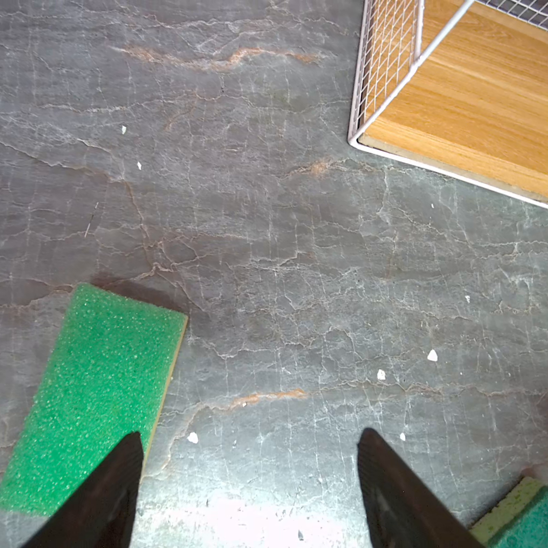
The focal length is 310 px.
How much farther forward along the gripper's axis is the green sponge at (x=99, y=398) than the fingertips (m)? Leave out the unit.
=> 0.069
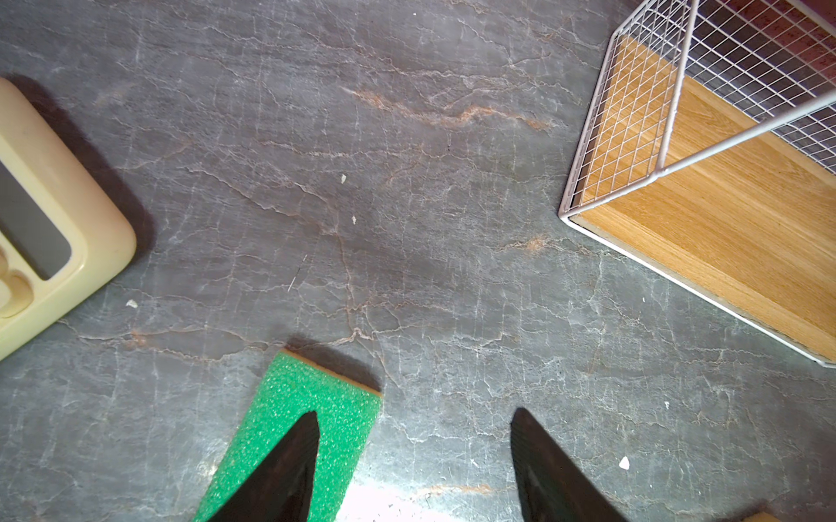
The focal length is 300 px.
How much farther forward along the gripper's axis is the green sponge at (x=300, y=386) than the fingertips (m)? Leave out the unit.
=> 0.058
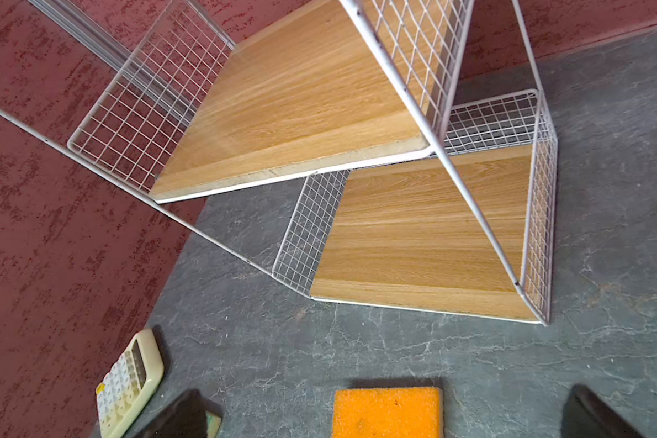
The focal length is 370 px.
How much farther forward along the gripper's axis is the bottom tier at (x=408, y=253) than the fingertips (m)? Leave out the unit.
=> 0.307
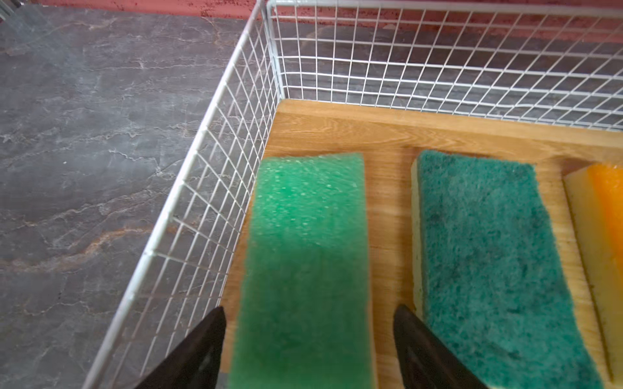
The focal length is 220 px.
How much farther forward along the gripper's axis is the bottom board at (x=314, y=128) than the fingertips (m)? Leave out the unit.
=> 0.123
